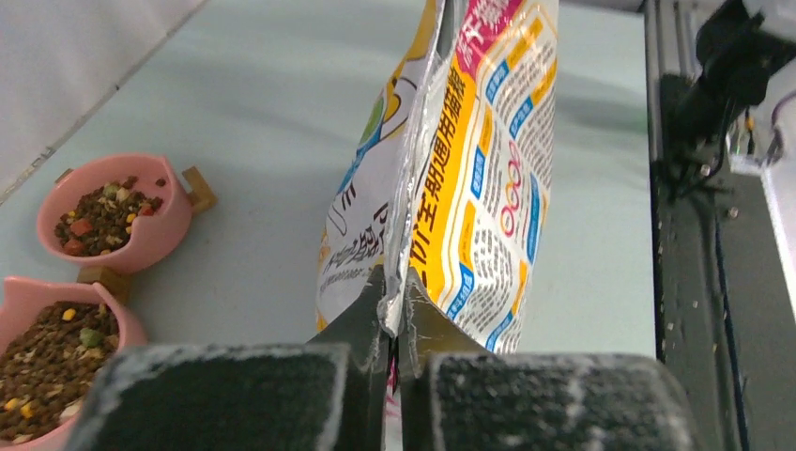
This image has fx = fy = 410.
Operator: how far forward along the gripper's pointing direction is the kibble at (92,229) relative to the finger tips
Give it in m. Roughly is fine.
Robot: 0.17
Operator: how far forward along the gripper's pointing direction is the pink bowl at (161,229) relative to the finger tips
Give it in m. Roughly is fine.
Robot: 0.16
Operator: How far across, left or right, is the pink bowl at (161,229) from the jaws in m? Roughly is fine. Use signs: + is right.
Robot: -0.22
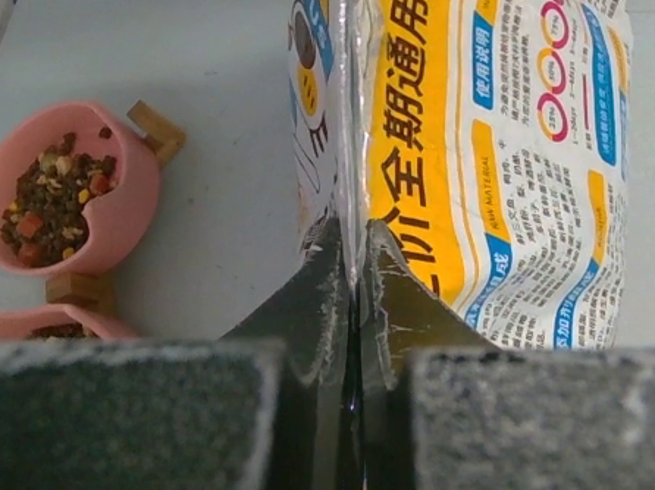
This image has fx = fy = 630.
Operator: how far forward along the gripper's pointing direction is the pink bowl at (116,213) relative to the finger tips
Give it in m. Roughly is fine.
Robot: 0.16
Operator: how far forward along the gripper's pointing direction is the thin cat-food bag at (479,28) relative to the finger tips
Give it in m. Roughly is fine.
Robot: 0.08
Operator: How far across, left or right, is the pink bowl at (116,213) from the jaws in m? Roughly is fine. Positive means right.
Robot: -0.16
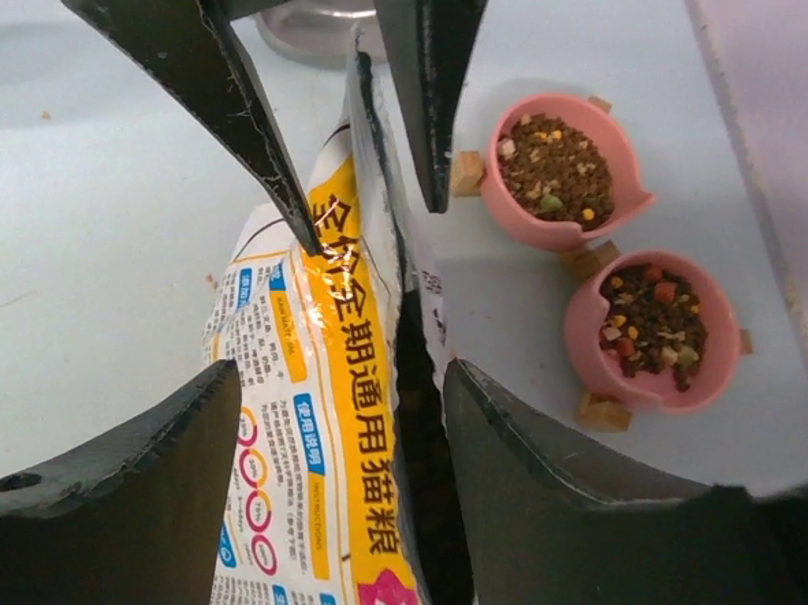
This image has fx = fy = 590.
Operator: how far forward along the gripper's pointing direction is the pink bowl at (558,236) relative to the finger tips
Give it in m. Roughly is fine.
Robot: 0.25
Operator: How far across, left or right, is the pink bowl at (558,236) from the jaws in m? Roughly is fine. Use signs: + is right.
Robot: +0.17
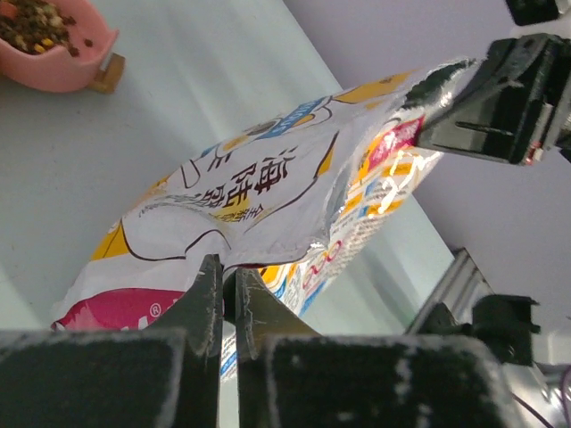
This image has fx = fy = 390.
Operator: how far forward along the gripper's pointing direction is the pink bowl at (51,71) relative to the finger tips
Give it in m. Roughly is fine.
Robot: 0.26
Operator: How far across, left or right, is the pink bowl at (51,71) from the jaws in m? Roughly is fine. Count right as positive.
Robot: -0.18
